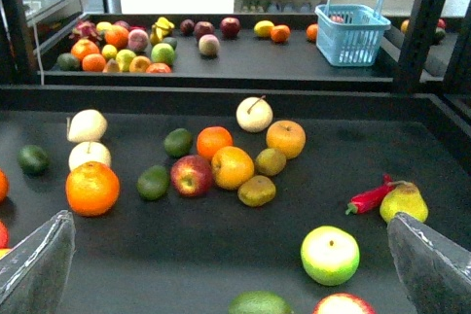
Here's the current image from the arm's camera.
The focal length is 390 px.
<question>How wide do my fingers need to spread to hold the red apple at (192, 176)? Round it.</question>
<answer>~0.08 metres.</answer>
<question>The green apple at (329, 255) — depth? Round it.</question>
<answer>~0.56 metres.</answer>
